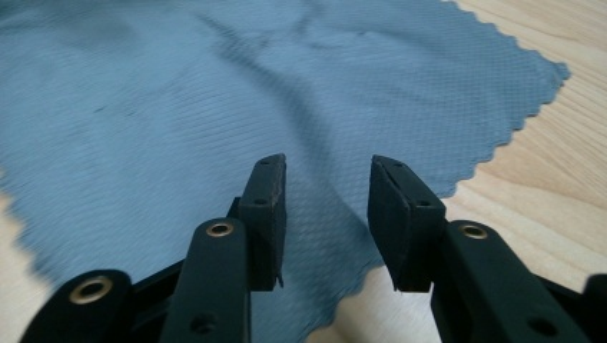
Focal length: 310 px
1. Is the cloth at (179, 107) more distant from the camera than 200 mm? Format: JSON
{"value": false}
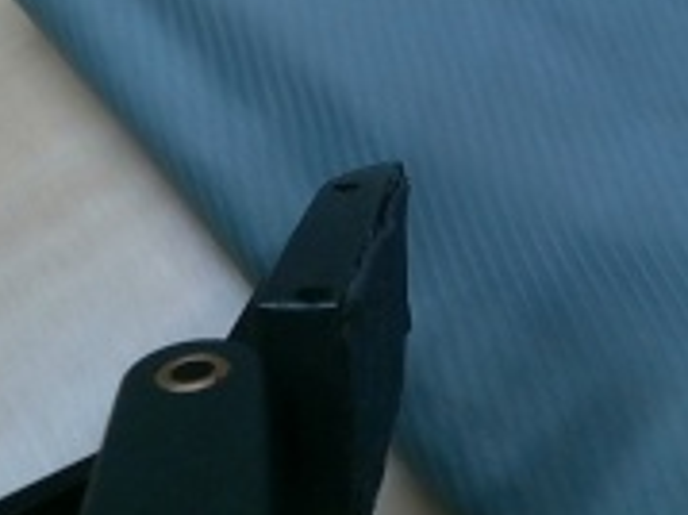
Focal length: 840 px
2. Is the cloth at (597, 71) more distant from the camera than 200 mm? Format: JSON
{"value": false}
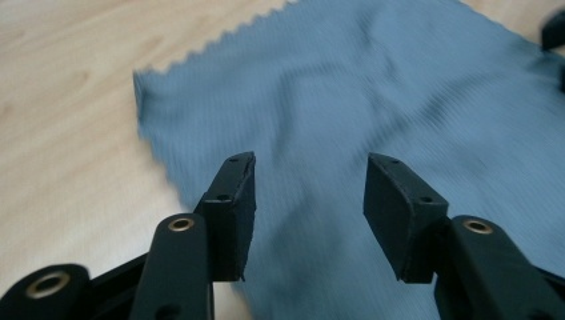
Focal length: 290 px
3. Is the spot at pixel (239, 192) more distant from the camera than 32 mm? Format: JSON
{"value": true}
